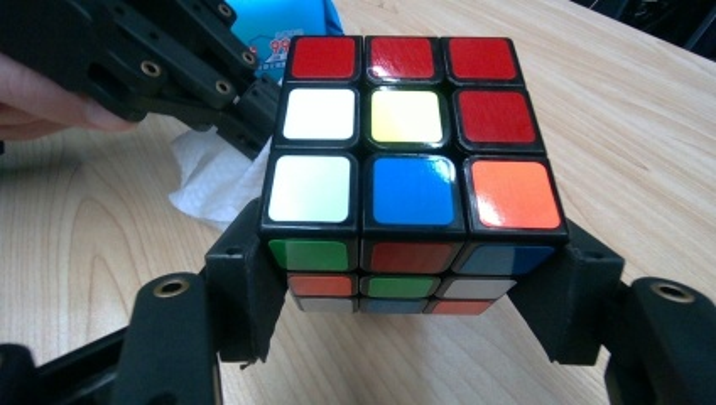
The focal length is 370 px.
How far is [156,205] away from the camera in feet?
0.59

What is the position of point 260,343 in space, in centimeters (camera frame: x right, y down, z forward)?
(-1.8, 2.6, 6.7)

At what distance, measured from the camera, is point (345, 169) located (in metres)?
0.06

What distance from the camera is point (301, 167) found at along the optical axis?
63 millimetres

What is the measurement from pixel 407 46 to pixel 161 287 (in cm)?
6.6

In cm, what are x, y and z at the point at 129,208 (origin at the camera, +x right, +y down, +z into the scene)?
(-11.2, 0.3, 17.9)

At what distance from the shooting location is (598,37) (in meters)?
0.34

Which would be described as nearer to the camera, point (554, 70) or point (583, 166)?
point (583, 166)

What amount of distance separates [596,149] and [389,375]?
0.19m

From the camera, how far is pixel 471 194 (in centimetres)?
6.1

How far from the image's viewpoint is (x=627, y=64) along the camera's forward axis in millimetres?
304

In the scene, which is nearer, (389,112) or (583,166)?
(389,112)

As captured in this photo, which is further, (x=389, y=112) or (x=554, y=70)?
(x=554, y=70)

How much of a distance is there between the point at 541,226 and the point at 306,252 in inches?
1.53

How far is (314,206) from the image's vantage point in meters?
0.06

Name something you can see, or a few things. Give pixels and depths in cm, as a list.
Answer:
- scrambled puzzle cube (406, 159): 6.4 cm
- blue tissue pack (282, 26): 22.5 cm
- white paper tissue (215, 178): 15.6 cm

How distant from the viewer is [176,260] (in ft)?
0.53

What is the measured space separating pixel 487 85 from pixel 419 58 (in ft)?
0.05
